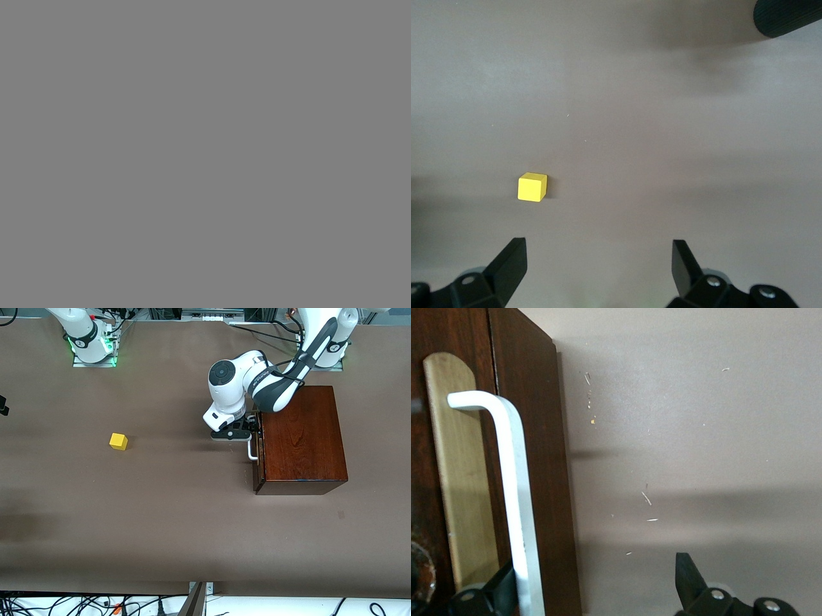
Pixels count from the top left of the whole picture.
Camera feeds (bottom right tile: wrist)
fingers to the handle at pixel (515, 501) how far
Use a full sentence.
Measured at the fingertips, my distance to the handle at pixel (515, 501) is 0.073 m.
